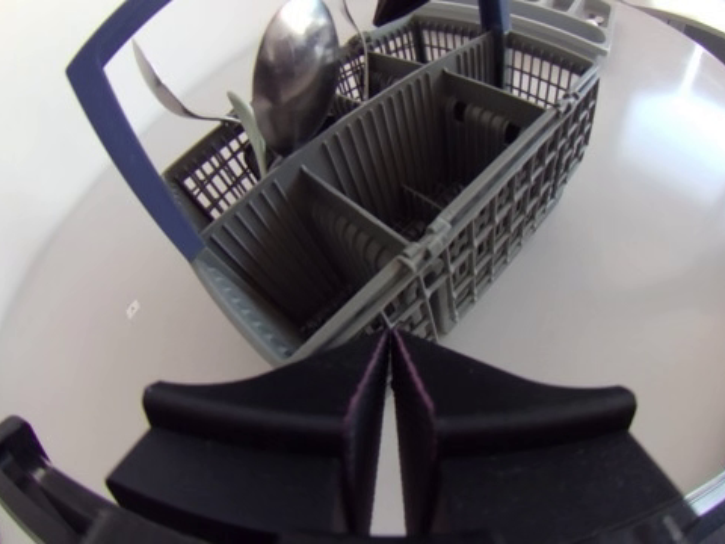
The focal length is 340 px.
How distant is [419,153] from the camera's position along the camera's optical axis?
0.663ft

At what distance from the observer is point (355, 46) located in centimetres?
21.5

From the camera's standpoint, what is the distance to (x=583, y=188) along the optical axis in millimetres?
231

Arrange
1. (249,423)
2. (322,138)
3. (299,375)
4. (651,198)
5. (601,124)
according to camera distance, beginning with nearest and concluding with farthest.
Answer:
(249,423) < (299,375) < (322,138) < (651,198) < (601,124)

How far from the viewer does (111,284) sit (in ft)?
1.049

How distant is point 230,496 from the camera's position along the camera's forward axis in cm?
3.4

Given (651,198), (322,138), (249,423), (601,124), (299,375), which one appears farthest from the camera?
(601,124)

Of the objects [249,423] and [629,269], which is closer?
[249,423]

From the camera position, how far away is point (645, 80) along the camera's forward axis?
27.8 cm

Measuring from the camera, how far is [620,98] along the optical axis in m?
0.272

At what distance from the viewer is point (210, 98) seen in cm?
48.3

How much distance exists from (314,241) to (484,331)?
0.382ft

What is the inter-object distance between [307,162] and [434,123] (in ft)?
0.285

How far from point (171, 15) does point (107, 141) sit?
2.006 feet

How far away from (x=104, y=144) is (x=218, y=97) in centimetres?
49.4

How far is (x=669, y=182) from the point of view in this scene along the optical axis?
20.9 centimetres

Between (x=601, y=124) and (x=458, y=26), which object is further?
(x=601, y=124)

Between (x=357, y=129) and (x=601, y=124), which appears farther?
(x=601, y=124)

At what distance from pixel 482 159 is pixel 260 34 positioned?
0.660 meters

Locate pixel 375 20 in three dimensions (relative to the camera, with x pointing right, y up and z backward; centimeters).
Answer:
(0.7, 21.0, -23.1)

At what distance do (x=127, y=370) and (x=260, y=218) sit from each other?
23.2cm

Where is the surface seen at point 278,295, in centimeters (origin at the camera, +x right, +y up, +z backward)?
(-4.6, -1.3, -18.4)

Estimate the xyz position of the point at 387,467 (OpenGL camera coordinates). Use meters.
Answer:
(0.012, -0.115, -0.177)
